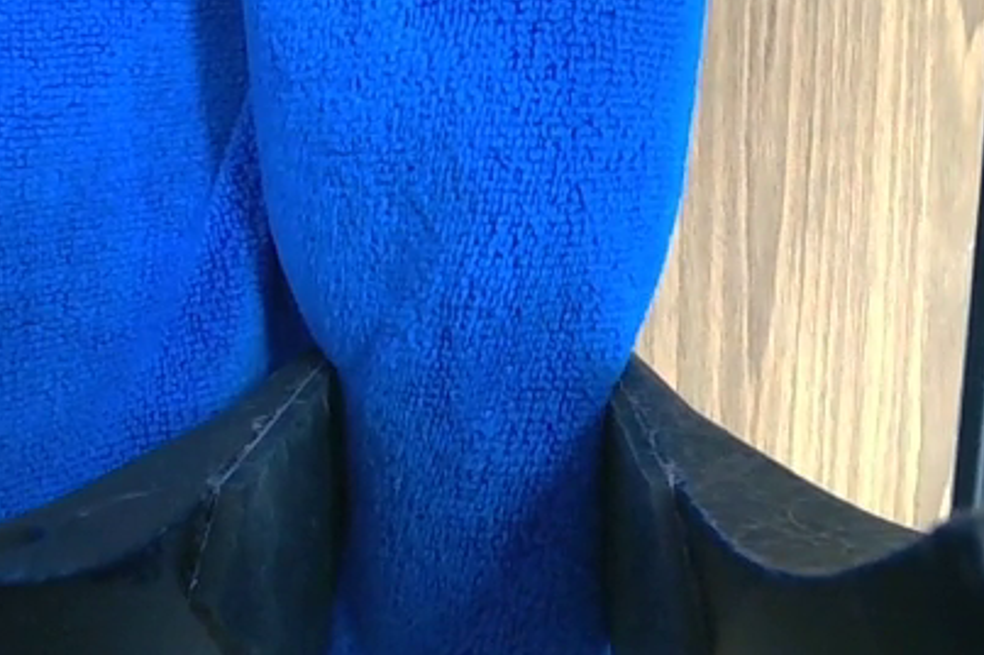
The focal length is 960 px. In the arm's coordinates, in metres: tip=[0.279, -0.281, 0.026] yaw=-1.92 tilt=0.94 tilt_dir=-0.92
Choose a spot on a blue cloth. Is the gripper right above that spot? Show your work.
Blue cloth: pixel (30, 130)
Where the gripper would land: (406, 332)
Error right in the picture: about -0.057 m
Error up in the picture: about 0.036 m
Picture right, in the arm's axes = (cos(yaw), sin(yaw)) = (cos(-1.92), sin(-1.92)) = (-0.342, -0.940)
Picture up, in the arm's axes = (-sin(yaw), cos(yaw)) = (0.940, -0.342)
Move = error right * picture right + error up * picture up = -0.057 * (-0.342, -0.940) + 0.036 * (0.940, -0.342) = (0.053, 0.041) m
Target = tip + move = (0.279, -0.281) + (0.053, 0.041) = (0.332, -0.240) m
Distance to move = sqrt(0.053^2 + 0.041^2) = 0.067 m
Lined up (within 0.02 m)? 0.067 >= 0.02, so no
